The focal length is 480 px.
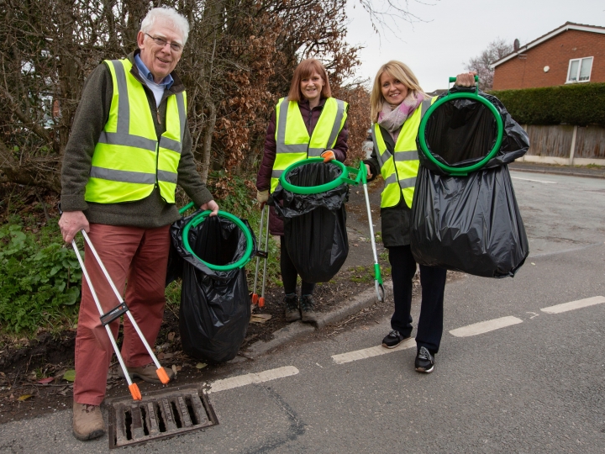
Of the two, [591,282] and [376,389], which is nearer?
[376,389]

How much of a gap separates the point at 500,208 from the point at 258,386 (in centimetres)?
165

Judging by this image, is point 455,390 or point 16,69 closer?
point 455,390

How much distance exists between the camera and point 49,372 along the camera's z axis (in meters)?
2.90

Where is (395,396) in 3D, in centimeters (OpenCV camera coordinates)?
(52, 95, 274)

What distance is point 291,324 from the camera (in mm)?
3591

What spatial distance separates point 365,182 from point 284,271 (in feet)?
3.21

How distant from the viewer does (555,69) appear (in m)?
24.7

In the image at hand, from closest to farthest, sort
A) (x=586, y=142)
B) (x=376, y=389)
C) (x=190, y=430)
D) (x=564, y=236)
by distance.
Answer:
(x=190, y=430)
(x=376, y=389)
(x=564, y=236)
(x=586, y=142)

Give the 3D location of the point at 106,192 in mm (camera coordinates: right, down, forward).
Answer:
(-975, -169, 2367)

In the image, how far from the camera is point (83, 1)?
3.70 metres

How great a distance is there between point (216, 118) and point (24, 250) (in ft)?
7.18

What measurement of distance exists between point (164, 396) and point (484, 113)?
2347 millimetres

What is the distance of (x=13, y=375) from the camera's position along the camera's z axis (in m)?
2.80

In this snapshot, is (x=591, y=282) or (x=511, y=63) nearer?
(x=591, y=282)

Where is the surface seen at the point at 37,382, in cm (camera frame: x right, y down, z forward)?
(-155, 91, 276)

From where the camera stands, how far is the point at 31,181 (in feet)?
14.0

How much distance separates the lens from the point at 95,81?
7.54 ft

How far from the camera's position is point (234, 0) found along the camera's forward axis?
478cm

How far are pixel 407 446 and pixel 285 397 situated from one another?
72cm

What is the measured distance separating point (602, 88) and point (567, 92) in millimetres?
1515

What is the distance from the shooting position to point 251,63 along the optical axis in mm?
5071

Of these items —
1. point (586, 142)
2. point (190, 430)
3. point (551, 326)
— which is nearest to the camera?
point (190, 430)
